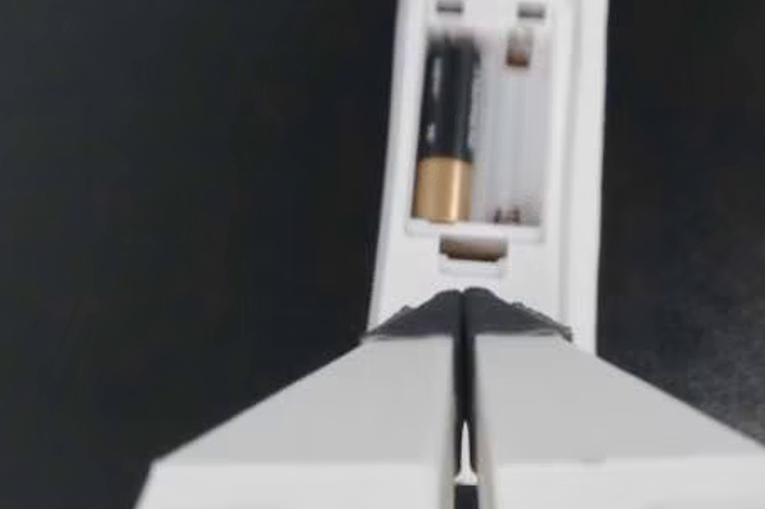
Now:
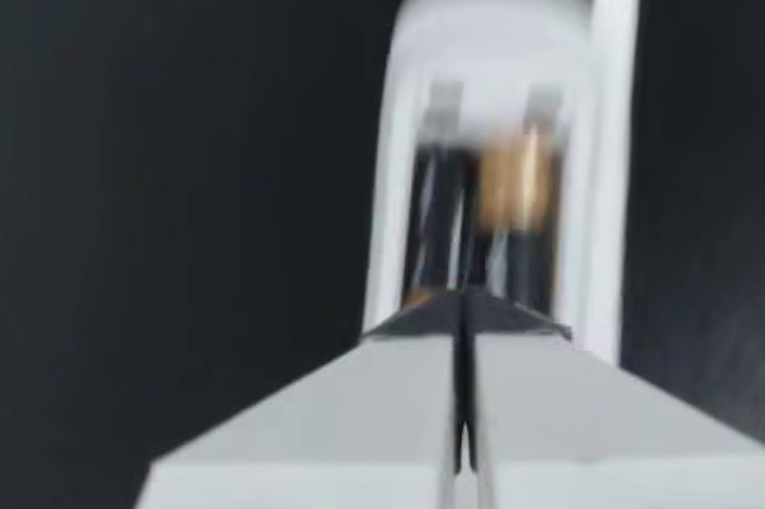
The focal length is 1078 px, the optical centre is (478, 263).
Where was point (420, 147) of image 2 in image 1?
[428, 56]
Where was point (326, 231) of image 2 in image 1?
[348, 130]
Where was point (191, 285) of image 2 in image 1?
[234, 175]
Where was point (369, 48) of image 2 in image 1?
out of view
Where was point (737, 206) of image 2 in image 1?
[696, 107]
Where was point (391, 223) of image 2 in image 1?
[404, 113]
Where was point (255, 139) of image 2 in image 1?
[288, 55]
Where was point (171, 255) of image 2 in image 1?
[217, 151]
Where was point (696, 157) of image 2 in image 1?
[661, 67]
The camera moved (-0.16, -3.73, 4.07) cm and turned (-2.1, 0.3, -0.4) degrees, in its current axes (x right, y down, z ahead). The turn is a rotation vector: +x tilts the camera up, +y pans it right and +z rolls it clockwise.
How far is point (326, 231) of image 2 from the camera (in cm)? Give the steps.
In image 1: (348, 130)
Lens distortion: small
Without the rotation = (348, 130) rotated by (2.1, -0.3, 0.4) degrees = (343, 89)
Shift in y = 89 - 231 = -142 px
Pixels from centre = 89 - 263 = -174 px
Depth = (focal length * move down - pixels from centre * move ahead) / shift = (1078 * (-3.73) - (-174) * 4.07) / (-142) = (-4020.94 - (-708.18)) / (-142) = -3312.76 / (-142) = 23.3 cm
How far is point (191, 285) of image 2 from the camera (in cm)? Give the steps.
In image 1: (234, 175)
Lens distortion: small
Without the rotation = (234, 175) rotated by (2.1, -0.3, 0.4) degrees = (228, 133)
Shift in y = 133 - 285 = -152 px
Pixels from centre = 133 - 263 = -130 px
Depth = (focal length * move down - pixels from centre * move ahead) / shift = (1078 * (-3.73) - (-130) * 4.07) / (-152) = (-4020.94 - (-529.1)) / (-152) = -3491.84 / (-152) = 23.0 cm
